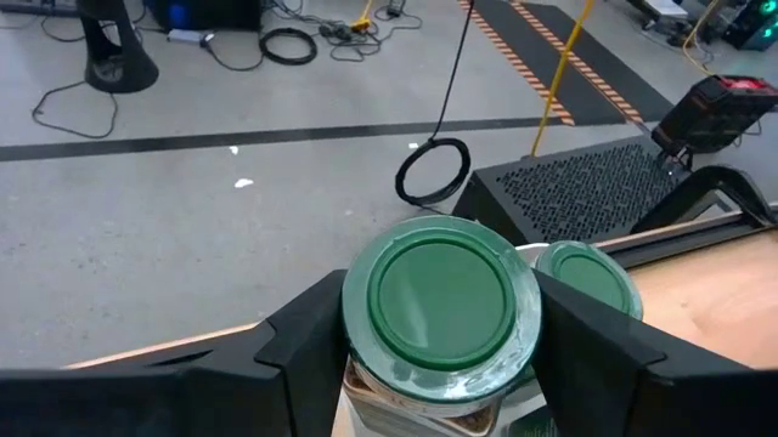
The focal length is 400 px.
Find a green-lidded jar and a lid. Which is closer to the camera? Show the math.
Green-lidded jar: at (441, 291), depth ≈ 8.2 cm
Lid: at (571, 261), depth ≈ 15.6 cm
Comparison: 8.2 < 15.6
Answer: green-lidded jar
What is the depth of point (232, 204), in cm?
128.9
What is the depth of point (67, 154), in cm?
126.5
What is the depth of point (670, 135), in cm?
208.3
